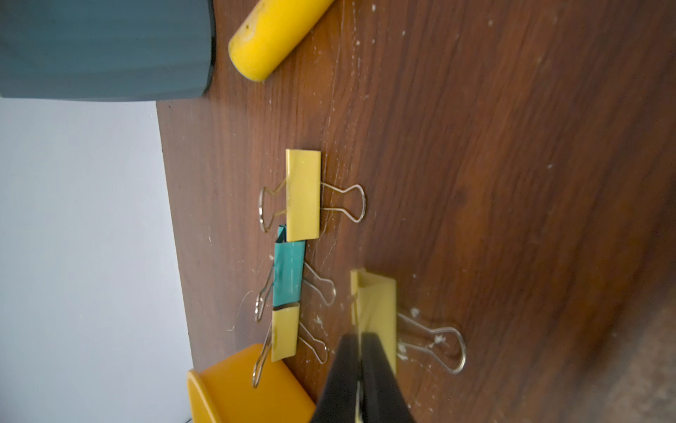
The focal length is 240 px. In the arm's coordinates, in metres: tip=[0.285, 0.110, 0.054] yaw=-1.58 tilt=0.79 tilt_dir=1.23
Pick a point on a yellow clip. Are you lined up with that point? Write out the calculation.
Yellow clip: pixel (379, 304)
Spot straight below the gripper: (399, 306)
Offset right in the picture ≈ -0.007 m
Offset up in the picture ≈ 0.002 m
Picture right, in the arm's axes = (cos(yaw), sin(yaw)) = (cos(-1.58), sin(-1.58)) = (-0.009, -1.000)
Picture up, in the arm's axes = (-sin(yaw), cos(yaw)) = (1.000, -0.009)
Move = offset right · picture right + offset up · picture up = -0.007 · (-0.009, -1.000) + 0.002 · (1.000, -0.009) = (0.002, 0.007) m
New position = tip + move = (0.285, 0.110) + (0.002, 0.007) = (0.287, 0.117) m
Distance to move = √(0.002² + 0.007²) = 0.007 m
Lined up (within 0.02 m)? 0.007 < 0.02, so yes
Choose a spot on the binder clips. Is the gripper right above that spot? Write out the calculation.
Binder clips: pixel (303, 194)
Spot straight below the gripper: (399, 306)
Offset right in the picture ≈ -0.059 m
Offset up in the picture ≈ 0.049 m
Picture right, in the arm's axes = (cos(yaw), sin(yaw)) = (cos(-1.58), sin(-1.58)) = (-0.009, -1.000)
Picture up, in the arm's axes = (-sin(yaw), cos(yaw)) = (1.000, -0.009)
Move = offset right · picture right + offset up · picture up = -0.059 · (-0.009, -1.000) + 0.049 · (1.000, -0.009) = (0.050, 0.059) m
New position = tip + move = (0.285, 0.110) + (0.050, 0.059) = (0.335, 0.169) m
Distance to move = √(0.050² + 0.059²) = 0.077 m
Lined up (within 0.02 m)? 0.077 ≥ 0.02, so no
